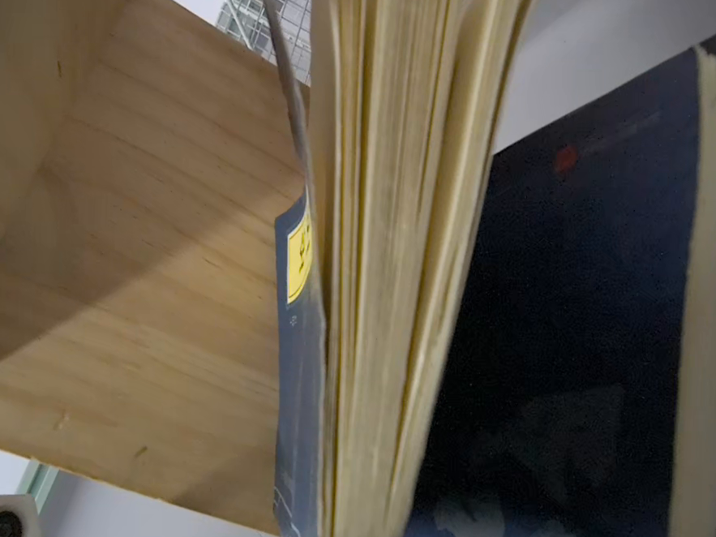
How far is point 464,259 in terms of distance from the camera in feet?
0.269

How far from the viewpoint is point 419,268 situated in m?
0.079

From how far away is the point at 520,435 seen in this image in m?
0.137

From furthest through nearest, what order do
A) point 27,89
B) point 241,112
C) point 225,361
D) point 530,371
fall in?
point 241,112 > point 225,361 > point 27,89 > point 530,371

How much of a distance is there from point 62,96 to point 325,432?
0.200 m

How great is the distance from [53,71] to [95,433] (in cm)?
13.0

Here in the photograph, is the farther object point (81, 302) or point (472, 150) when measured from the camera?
point (81, 302)

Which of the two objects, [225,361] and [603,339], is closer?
[603,339]

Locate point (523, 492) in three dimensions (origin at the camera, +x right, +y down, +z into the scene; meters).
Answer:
(0.040, 0.051, 0.130)

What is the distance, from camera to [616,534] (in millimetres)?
107

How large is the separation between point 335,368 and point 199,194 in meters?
0.197

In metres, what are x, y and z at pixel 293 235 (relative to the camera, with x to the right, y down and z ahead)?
(-0.030, -0.013, 0.252)

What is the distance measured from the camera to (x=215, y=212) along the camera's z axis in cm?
25.7

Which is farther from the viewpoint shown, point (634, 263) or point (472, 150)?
point (634, 263)

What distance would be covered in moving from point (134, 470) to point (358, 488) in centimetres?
18.1

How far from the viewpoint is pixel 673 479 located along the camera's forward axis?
3.94 inches

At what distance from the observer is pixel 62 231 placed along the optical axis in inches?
8.92

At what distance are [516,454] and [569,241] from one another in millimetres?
53

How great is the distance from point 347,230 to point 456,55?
29 mm

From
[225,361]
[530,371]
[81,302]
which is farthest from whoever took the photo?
[225,361]

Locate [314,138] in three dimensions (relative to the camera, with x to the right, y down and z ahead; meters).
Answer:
(-0.006, -0.018, 0.082)

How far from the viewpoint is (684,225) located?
0.116 m

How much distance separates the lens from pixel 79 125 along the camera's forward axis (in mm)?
237
